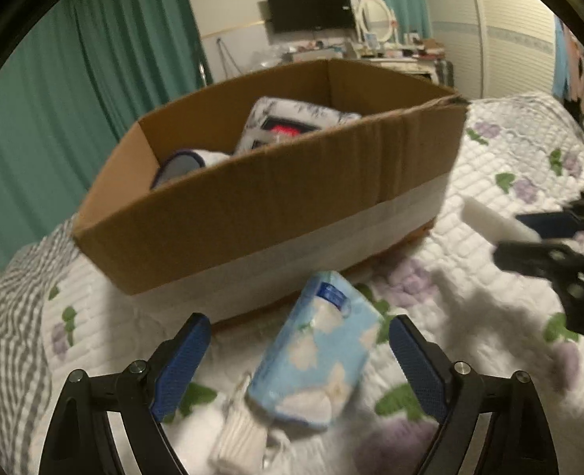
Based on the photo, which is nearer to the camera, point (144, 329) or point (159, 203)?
point (159, 203)

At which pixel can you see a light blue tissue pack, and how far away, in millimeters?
(320,360), 96 millimeters

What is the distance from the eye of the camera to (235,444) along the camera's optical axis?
83 mm

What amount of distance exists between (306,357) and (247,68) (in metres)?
2.02

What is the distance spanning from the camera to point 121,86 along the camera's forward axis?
4.182 feet

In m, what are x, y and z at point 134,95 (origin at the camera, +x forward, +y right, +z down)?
(1.382, -1.239, -1.132)

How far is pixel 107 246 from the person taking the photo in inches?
3.13

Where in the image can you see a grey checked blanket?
(12, 341)

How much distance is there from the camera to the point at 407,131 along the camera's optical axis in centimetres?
9.4

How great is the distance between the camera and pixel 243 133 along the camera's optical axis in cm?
17.8

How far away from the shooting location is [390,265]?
0.17m

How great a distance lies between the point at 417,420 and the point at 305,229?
0.397 feet

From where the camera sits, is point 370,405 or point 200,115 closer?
point 370,405

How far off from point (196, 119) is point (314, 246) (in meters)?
0.19

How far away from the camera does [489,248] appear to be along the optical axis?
0.523ft

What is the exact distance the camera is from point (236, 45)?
1.40m

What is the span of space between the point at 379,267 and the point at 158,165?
0.760 feet

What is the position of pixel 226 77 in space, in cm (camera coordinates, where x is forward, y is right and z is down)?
(155.2, -51.4, -124.5)

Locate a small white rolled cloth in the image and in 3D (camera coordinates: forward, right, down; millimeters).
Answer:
[237,439], at (85, -27, 96)

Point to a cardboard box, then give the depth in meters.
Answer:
(269, 206), 0.096 meters

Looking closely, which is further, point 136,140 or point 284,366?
point 136,140
